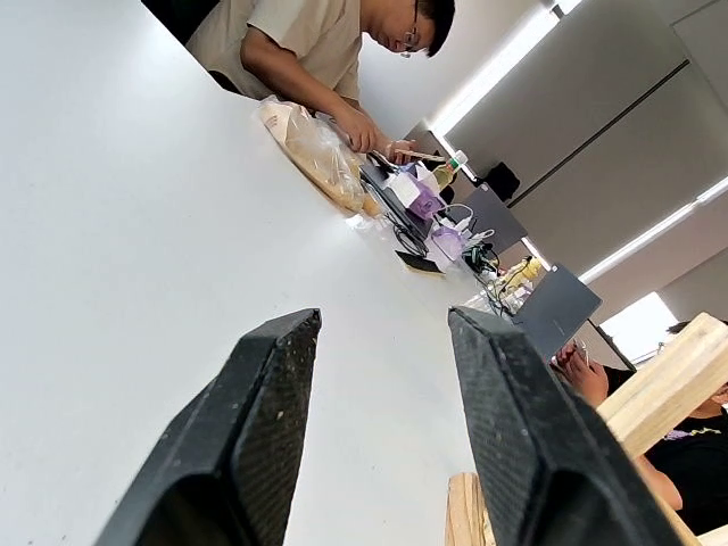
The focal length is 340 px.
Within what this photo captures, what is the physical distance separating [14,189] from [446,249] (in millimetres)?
888

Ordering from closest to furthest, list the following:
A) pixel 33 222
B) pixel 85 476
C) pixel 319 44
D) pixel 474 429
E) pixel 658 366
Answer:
pixel 474 429 < pixel 85 476 < pixel 33 222 < pixel 658 366 < pixel 319 44

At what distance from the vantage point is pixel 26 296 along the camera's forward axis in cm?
14.8

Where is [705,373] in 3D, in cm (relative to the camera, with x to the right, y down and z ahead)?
(19.4, 4.6, 20.1)

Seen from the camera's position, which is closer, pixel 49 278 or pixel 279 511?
pixel 279 511

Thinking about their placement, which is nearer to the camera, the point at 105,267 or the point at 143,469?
the point at 143,469

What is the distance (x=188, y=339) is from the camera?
0.195 m

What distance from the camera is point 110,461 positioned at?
0.134 metres

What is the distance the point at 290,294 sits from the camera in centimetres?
29.7

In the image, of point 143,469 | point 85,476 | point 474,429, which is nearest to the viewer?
point 143,469

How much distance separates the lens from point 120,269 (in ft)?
0.626

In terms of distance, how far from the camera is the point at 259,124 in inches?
19.98

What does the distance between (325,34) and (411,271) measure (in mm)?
690

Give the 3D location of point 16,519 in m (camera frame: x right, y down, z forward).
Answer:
(-0.112, 0.070, 0.104)

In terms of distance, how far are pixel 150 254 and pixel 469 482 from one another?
290 millimetres

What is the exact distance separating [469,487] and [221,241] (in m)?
0.281

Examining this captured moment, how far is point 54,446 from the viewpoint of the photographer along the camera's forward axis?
0.405 feet

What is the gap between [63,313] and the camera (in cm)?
15.5

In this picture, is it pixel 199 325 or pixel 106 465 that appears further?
pixel 199 325

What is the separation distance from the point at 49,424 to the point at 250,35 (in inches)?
37.27

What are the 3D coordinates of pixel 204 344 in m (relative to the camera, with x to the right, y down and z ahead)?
(-0.100, 0.028, 0.200)

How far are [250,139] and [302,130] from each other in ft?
0.300

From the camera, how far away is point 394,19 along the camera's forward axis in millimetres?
907
